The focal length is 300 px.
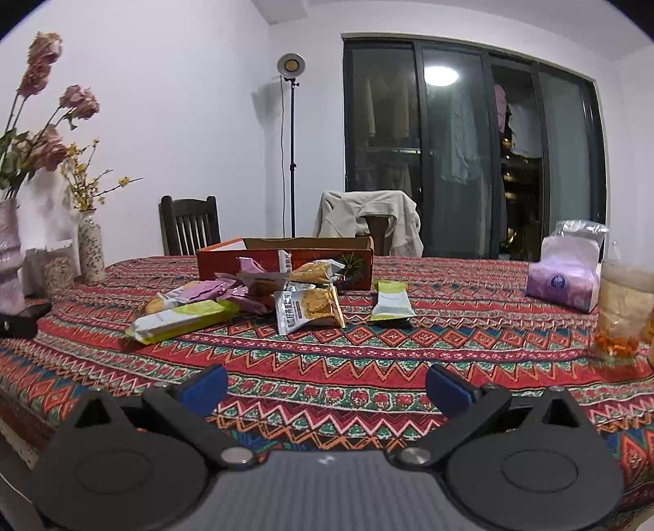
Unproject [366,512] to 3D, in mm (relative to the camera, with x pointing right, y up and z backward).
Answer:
(6, -36, -41)

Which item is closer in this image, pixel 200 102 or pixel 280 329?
pixel 280 329

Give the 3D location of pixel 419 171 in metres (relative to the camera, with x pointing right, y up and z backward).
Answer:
(0.697, 0.938, -2.102)

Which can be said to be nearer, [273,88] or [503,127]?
[273,88]

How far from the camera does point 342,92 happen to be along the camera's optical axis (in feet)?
6.195

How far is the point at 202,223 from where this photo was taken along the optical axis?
131.4 cm

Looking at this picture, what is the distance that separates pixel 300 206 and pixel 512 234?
109.61 inches

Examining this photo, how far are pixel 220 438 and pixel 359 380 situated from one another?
0.193 m

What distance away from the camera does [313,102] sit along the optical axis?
6.239 ft

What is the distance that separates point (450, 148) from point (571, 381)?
252.6 cm

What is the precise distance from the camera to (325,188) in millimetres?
2076

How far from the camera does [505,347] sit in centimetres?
28.4

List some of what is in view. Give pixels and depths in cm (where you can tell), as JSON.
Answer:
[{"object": "tissue pack", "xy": [566, 270], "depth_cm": 39.8}, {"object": "clear jar", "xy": [623, 311]}, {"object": "open red cardboard box", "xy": [229, 262], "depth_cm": 52.8}]

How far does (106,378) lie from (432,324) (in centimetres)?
36.4

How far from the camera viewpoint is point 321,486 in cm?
4.7

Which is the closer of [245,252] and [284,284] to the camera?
[284,284]

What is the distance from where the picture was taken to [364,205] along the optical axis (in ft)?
4.772

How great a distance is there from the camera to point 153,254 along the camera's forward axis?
3.353ft
